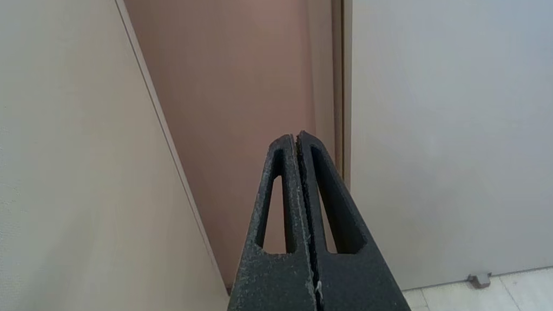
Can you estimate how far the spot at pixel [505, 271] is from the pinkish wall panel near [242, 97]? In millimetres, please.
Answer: 768mm
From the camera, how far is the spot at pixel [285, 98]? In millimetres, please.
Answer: 624mm
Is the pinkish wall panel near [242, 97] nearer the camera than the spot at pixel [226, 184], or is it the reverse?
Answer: The pinkish wall panel near [242, 97]
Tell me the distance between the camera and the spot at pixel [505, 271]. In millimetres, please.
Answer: 868mm
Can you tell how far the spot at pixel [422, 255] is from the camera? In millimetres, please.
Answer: 804mm
